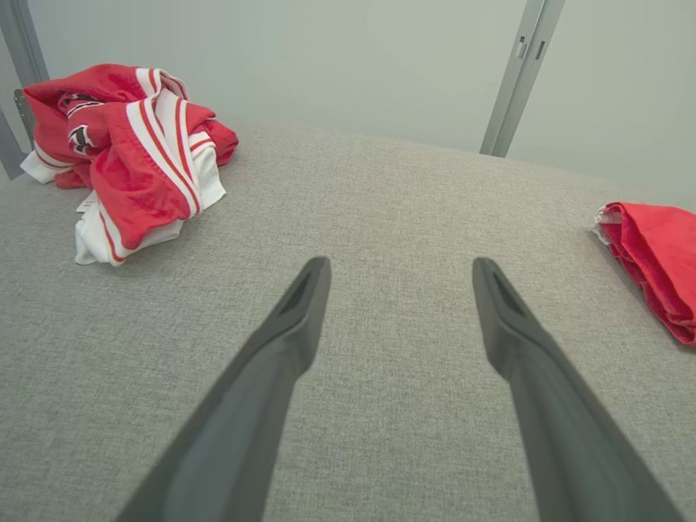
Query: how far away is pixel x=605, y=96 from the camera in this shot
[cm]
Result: 58.5
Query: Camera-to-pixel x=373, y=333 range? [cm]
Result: 22.0
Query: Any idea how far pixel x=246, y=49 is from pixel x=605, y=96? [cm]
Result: 66.2
